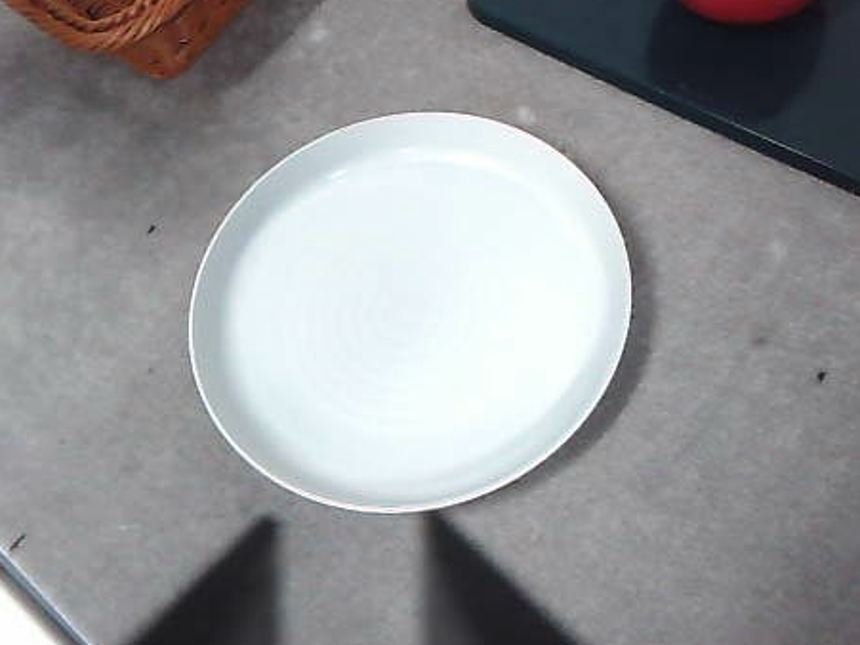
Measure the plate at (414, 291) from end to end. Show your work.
Actual size ~ 18.3 cm
Opposite edges: (191, 312), (628, 312)
Size in the image = 628 - 191 = 437 px
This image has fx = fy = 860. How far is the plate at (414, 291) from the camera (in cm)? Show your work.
Distance = focal length * actual size / size in the image = 860 * 18.3 / 437 = 36.0 cm
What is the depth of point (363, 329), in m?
0.37
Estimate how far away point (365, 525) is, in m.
0.34
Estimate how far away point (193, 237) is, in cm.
42.0
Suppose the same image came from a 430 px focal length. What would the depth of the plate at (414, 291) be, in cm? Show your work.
Distance = focal length * actual size / size in the image = 430 * 18.3 / 437 = 18.0 cm
